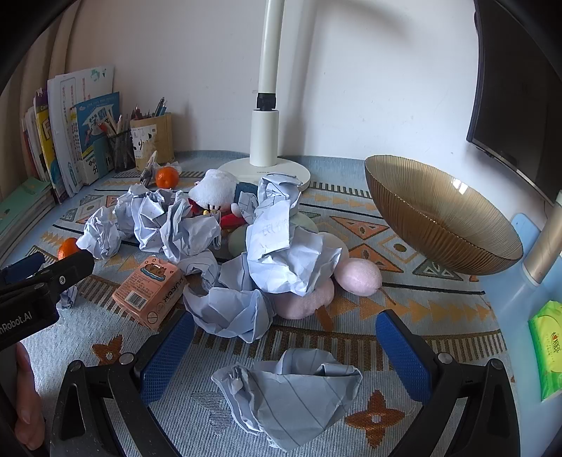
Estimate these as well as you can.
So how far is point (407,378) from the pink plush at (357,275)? I'd say 100 mm.
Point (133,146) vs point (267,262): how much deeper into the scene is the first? 211 mm, approximately.
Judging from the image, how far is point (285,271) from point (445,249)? I get 152 mm.
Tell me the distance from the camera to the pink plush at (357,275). About 161 mm.
